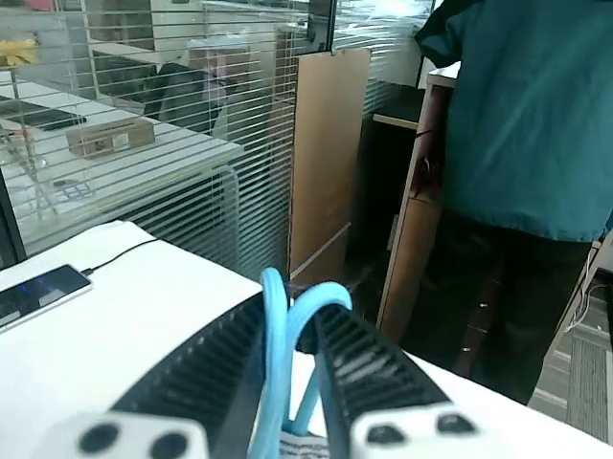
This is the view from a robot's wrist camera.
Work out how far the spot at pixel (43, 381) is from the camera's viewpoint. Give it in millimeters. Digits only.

489

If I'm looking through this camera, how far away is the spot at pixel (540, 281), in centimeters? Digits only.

104.1

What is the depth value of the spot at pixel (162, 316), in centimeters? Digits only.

59.2

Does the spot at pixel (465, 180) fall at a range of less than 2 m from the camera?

yes

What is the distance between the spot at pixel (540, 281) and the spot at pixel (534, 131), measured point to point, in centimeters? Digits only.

37.4

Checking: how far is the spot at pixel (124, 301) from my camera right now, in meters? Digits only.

0.612

